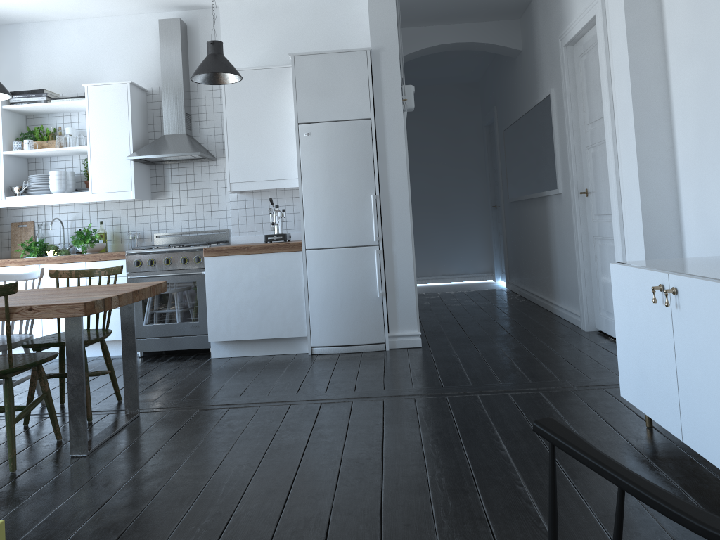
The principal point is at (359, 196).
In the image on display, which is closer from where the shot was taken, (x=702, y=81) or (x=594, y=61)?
(x=702, y=81)

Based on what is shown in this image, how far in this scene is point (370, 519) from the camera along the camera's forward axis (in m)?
2.06

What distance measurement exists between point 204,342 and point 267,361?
0.69 m

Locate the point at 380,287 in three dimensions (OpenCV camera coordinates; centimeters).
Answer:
(16, 71, 480)

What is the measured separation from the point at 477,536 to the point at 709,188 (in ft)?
6.76

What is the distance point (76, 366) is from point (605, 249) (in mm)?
3670

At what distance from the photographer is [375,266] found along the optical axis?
4.81m

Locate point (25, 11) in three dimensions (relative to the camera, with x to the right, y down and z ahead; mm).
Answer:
(-3031, -1673, 5612)

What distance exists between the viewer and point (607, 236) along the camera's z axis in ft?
15.1

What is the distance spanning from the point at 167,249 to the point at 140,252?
0.73 feet

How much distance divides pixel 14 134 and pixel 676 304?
220 inches

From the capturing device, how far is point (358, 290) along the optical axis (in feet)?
15.7

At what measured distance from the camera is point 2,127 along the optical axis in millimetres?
5482

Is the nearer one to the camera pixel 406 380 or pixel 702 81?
pixel 702 81

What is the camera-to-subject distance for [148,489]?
2422 millimetres

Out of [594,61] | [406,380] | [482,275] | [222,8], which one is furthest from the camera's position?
[482,275]

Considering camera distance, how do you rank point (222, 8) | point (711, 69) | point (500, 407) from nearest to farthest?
point (711, 69)
point (500, 407)
point (222, 8)

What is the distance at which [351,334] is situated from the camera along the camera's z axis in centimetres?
478

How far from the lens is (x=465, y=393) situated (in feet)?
11.4

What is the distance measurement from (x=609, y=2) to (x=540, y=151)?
2.63 m

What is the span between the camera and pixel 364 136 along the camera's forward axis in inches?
191

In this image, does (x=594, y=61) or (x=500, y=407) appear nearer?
(x=500, y=407)

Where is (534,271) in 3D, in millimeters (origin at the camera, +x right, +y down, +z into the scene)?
(1920, 823, 6804)
